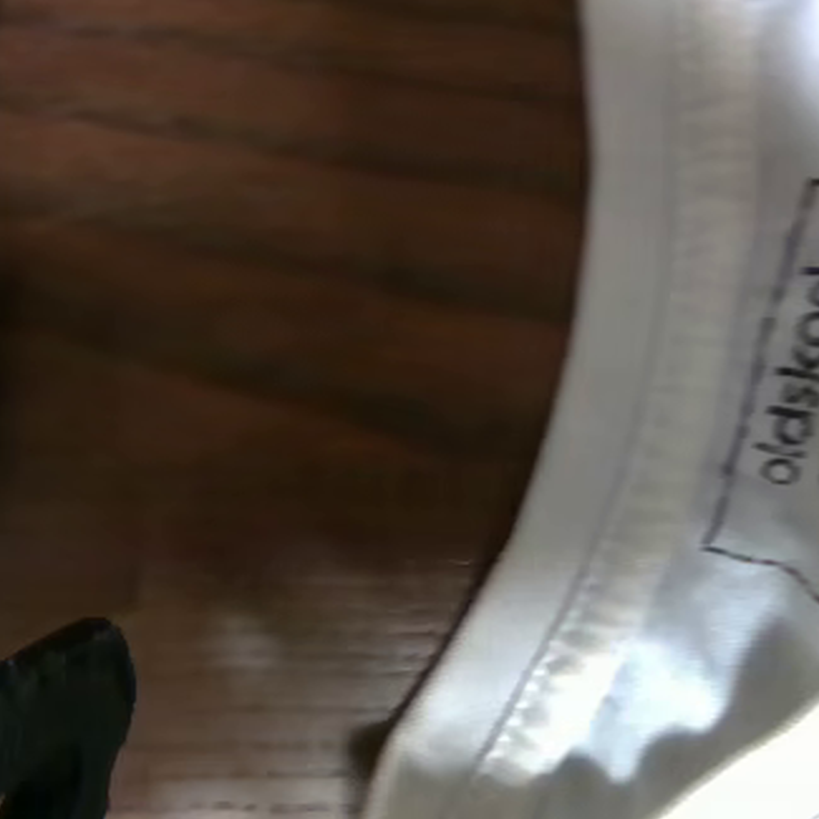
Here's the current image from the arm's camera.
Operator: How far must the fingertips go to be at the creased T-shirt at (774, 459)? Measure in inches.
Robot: 2.0 inches.
